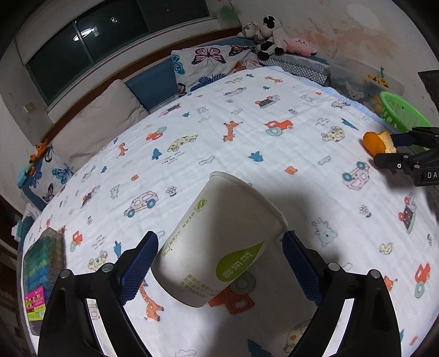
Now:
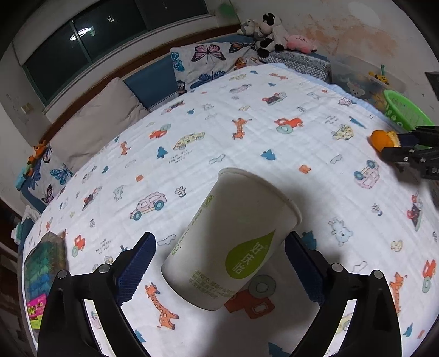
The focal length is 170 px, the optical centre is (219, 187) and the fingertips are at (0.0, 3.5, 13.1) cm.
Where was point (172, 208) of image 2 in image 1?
[163, 206]
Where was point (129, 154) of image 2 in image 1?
[127, 155]
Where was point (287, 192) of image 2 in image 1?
[272, 194]
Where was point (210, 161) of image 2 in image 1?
[200, 163]
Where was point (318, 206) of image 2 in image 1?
[302, 207]
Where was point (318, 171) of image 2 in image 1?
[305, 172]
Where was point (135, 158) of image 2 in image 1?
[132, 159]
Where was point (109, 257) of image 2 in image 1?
[104, 251]
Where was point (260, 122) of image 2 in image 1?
[251, 125]
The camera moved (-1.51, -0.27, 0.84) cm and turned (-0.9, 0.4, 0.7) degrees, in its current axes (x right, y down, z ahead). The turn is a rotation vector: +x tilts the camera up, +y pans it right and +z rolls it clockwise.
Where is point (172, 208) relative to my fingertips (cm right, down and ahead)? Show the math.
Same point in image 1: (163, 206)
Lens distortion: too large to triangulate
Depth ≈ 18.3 cm
Right of the camera = (x - centre x) * depth / focal length = (172 - 219) * 18.3 / 170 = -5.1 cm
Down from the camera = (y - centre y) * depth / focal length = (208 - 187) * 18.3 / 170 = 2.3 cm
From the fingertips = (right, down, depth) - fingertips = (-5.1, 2.3, 18.3) - (0.0, 3.5, 13.1) = (-5.1, -1.2, 5.2) cm
Would the fingertips close on that exact spot? no
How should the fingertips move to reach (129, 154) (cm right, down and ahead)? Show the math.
Same point in image 1: (127, 155)
Lens distortion: too large to triangulate
Depth ≈ 27.1 cm
Right of the camera ≈ -16.0 cm
Down from the camera ≈ -5.9 cm
From the fingertips = (right, down, depth) - fingertips = (-16.0, -5.9, 27.1) - (0.0, 3.5, 13.1) = (-16.0, -9.4, 14.0) cm
Would the fingertips close on that exact spot? no
